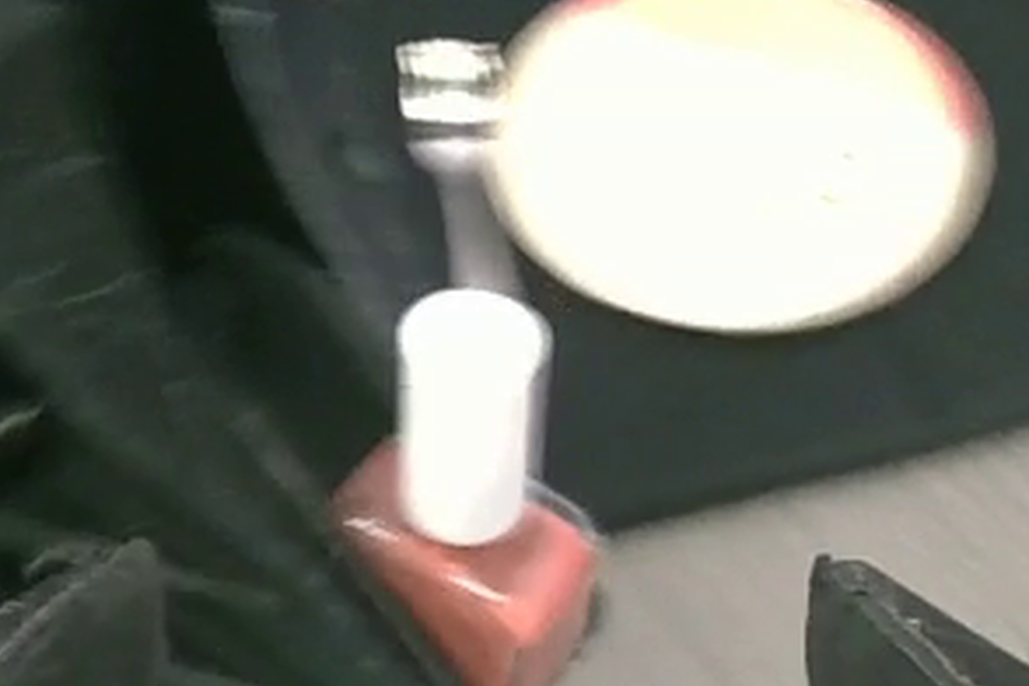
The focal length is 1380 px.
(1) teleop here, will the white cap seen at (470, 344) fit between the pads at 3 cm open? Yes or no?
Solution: Yes
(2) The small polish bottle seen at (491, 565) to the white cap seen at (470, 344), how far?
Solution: Roughly 35 mm.
